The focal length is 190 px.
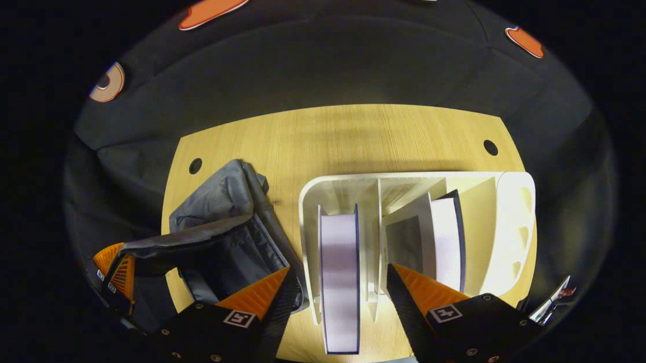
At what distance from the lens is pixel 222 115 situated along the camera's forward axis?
442 millimetres

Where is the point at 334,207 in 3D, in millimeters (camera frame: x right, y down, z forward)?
(17, 47, 290)

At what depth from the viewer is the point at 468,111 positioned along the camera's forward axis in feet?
1.308

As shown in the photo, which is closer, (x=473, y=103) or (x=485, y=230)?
(x=485, y=230)

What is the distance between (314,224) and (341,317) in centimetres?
13.4

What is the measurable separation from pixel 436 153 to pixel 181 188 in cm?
71.0

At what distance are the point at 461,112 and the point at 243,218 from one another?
63.8cm

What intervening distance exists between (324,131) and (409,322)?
431mm

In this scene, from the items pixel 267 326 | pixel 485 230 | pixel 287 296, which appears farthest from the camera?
pixel 485 230

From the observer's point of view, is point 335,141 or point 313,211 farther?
point 335,141

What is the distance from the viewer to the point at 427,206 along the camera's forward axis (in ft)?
0.429

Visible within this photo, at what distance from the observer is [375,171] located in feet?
1.237

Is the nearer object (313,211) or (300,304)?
(313,211)

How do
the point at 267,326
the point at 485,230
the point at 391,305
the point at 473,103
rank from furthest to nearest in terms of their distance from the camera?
1. the point at 473,103
2. the point at 391,305
3. the point at 485,230
4. the point at 267,326

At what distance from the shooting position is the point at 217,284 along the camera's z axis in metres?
0.294

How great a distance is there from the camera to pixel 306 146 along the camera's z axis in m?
0.423

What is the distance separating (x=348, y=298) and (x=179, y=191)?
1.898 ft

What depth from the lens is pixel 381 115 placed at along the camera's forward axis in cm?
42.5

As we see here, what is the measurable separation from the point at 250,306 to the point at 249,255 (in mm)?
269

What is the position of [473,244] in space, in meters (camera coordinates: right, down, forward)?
(0.226, 0.104, 0.197)

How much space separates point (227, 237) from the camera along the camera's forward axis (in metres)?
0.322

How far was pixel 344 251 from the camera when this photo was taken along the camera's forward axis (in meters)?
0.117

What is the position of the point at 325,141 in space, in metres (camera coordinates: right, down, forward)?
(0.005, -0.106, 0.421)
